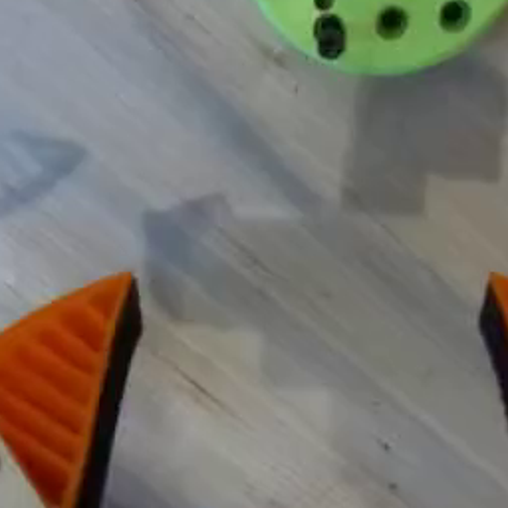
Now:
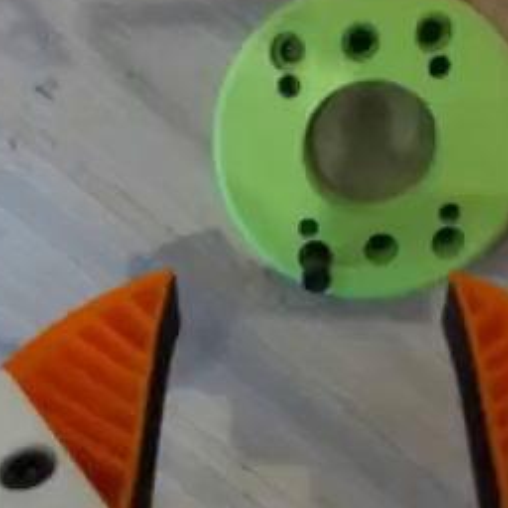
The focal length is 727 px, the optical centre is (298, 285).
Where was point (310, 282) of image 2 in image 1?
[324, 55]
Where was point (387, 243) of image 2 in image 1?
[398, 19]
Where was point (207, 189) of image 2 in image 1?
out of view
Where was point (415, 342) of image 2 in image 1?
[420, 132]
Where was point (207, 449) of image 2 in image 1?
[222, 244]
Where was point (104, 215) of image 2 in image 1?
[126, 1]
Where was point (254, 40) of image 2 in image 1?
out of view
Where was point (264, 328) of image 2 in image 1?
[278, 119]
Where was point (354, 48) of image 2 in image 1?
out of view
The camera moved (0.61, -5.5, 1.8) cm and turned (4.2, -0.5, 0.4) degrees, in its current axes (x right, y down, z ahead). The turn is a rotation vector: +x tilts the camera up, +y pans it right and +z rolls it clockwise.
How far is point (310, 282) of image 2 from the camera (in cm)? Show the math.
Same point in image 1: (324, 55)
Lens distortion: small
Corrected for the turn = (324, 55) rotated by (-4.2, 0.5, -0.4) degrees = (328, 112)
Shift in y = 112 − 282 = -170 px
Pixels from centre = 112 − 285 = -173 px
Depth = (focal length × move down − pixels from centre × move ahead) ÷ shift = (727 × (-5.5) − (-173) × 1.8) ÷ (-170) = (-3998.5 − (-311.4)) ÷ (-170) = -3687.1 ÷ (-170) = 21.7 cm
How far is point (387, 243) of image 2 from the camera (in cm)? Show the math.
Same point in image 1: (398, 19)
Lens distortion: small
Corrected for the turn = (398, 19) rotated by (-4.2, 0.5, -0.4) degrees = (400, 77)
Shift in y = 77 − 243 = -166 px
Pixels from centre = 77 − 285 = -208 px
Depth = (focal length × move down − pixels from centre × move ahead) ÷ shift = (727 × (-5.5) − (-208) × 1.8) ÷ (-166) = (-3998.5 − (-374.4)) ÷ (-166) = -3624.1 ÷ (-166) = 21.8 cm
